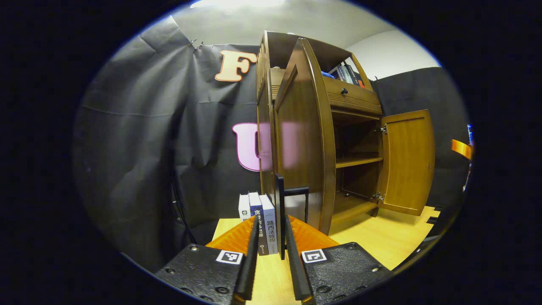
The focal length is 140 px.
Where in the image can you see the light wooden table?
(380,237)

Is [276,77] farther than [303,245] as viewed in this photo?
Yes

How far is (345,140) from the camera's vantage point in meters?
0.776

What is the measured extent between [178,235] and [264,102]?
2.455 feet

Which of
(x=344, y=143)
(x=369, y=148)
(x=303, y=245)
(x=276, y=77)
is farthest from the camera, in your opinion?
(x=344, y=143)

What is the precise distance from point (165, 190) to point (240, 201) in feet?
1.042

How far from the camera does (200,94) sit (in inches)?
23.68

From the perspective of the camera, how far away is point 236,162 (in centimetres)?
69.8

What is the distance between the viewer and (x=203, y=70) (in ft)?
1.943

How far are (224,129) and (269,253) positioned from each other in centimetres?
68.4

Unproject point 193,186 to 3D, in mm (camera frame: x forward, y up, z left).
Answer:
(550, -170, 362)

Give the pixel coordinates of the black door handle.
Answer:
(280, 199)

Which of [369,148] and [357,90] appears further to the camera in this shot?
[369,148]

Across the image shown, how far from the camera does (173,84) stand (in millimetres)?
414

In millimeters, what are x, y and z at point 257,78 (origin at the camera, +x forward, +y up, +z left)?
(617, 463, 71)

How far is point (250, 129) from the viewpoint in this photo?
2.253 ft

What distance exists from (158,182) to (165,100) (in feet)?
1.189

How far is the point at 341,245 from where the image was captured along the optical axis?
0.200 ft

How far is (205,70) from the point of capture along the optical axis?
59.7cm
